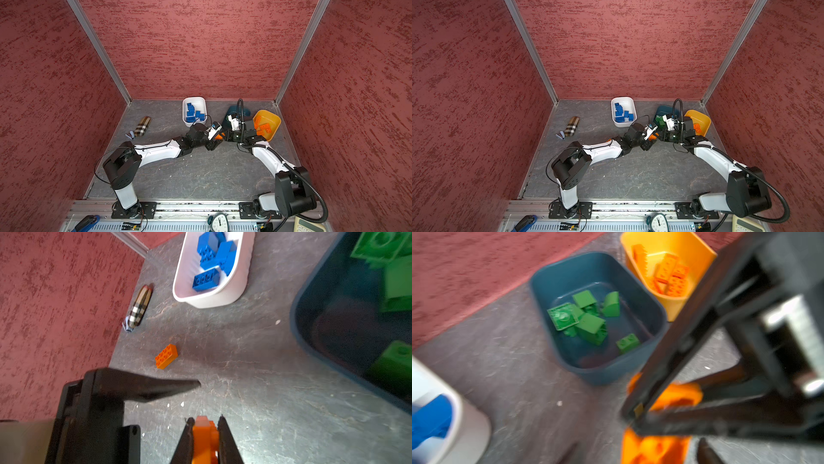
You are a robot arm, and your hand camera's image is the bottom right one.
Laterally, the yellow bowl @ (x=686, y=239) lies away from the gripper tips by five inches to the right.
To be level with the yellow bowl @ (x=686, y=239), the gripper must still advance sixteen inches.
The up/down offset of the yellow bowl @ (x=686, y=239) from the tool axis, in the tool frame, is five inches up.
